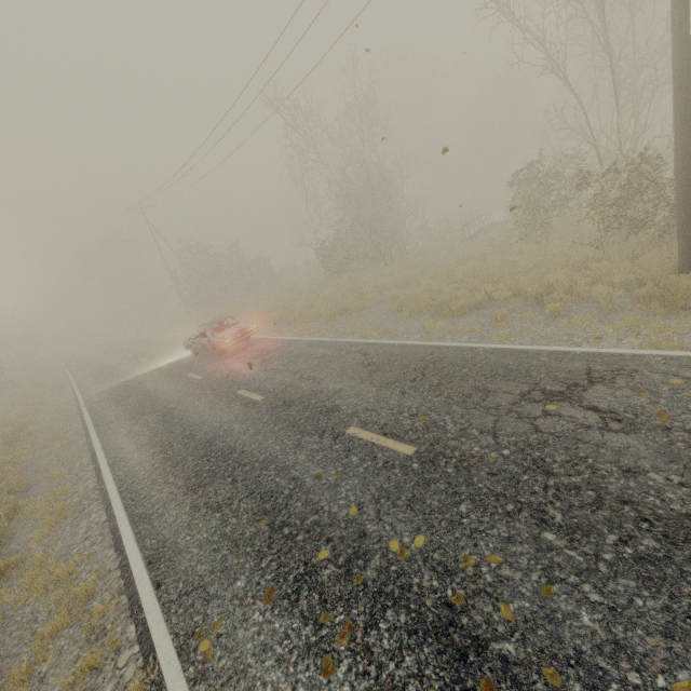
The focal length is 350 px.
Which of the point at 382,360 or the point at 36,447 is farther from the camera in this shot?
the point at 36,447

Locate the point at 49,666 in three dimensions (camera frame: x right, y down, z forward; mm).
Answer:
(-3669, 3977, 4277)

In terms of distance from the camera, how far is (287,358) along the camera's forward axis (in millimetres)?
11453

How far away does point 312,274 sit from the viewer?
102ft

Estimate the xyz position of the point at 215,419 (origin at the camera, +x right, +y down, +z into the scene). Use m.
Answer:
(-3.32, 1.89, 8.83)

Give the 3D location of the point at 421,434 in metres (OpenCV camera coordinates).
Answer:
(1.20, 1.40, 5.44)

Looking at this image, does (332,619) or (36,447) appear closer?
(332,619)

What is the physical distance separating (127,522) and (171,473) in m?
1.13

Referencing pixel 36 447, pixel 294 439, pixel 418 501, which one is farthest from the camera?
pixel 36 447

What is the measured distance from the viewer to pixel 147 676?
12.1ft

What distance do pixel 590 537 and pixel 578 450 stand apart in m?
1.19

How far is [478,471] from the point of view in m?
4.38

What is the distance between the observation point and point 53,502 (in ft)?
26.5

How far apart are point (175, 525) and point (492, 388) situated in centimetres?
576

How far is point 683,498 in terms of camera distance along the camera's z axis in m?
3.26

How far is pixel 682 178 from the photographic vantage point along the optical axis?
7402 millimetres

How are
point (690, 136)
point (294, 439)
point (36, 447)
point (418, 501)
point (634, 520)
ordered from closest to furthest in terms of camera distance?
point (634, 520) < point (418, 501) < point (294, 439) < point (690, 136) < point (36, 447)

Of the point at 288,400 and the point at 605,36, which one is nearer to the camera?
the point at 288,400

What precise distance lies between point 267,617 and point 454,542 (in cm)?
213

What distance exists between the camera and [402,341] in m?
9.63
